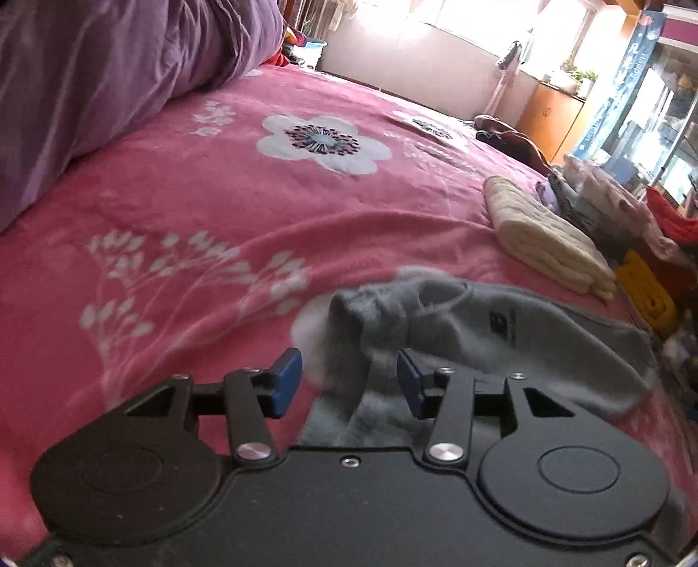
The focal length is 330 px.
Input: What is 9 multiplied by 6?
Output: 9 multiplied by 6 is 54.
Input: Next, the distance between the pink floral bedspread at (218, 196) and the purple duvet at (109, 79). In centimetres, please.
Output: The distance is about 19.0 cm.
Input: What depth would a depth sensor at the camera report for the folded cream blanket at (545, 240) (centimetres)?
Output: Close to 37.3 cm.
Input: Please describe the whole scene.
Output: A black two-sided gripper is at the bottom of the view, facing a bed spread with a pink cover that has white flowers and leafy sprigs. A crumpled grey garment lies just ahead, with a cream folded cloth and a pile of clothes to the right and a purple bedcover at the upper left. A bright window and a wooden cabinet with plants on top are in the background.
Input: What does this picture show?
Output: It shows a black gripper over a bed with a pink floral cover, with a grey garment lying in front of it and other folded fabrics nearby.
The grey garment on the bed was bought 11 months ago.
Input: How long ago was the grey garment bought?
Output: It was bought 11 months ago.
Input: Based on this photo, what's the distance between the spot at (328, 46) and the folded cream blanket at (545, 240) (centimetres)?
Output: About 310.8 cm, straight-line.
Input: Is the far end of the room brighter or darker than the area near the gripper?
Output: The far end is brighter, with strong light coming in through the window.
